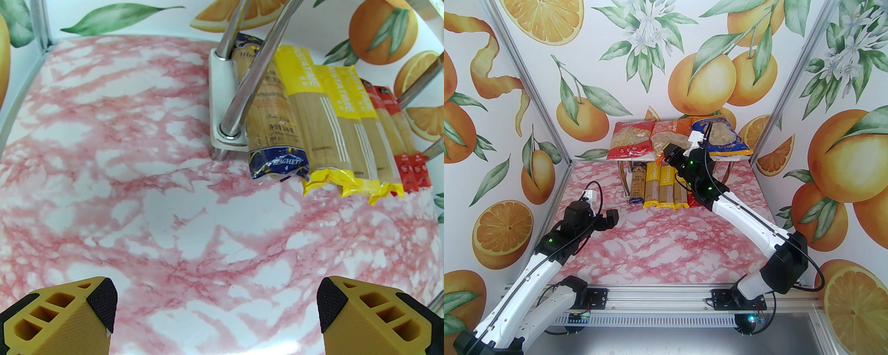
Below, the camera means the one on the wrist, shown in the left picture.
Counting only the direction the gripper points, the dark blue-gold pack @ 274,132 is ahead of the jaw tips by 186 millimetres.
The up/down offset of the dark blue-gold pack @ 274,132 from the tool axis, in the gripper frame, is 14 millimetres up.
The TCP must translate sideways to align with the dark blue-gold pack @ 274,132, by 79 millimetres right.
